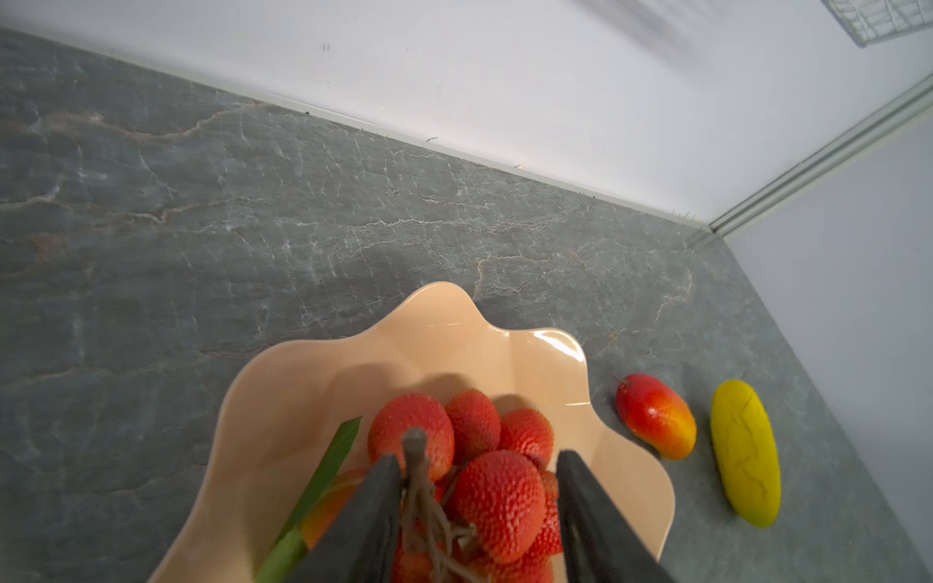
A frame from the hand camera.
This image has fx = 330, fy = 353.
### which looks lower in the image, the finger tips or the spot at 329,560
the spot at 329,560

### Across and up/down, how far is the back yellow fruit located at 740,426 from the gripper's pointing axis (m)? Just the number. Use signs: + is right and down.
0.27, 0.17

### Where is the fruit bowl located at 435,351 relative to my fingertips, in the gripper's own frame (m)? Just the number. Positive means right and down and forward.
-0.02, 0.04, 0.10

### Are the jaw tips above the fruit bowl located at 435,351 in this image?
no

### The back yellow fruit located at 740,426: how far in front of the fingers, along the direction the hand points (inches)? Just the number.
7

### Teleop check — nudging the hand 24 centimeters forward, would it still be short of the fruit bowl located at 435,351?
no

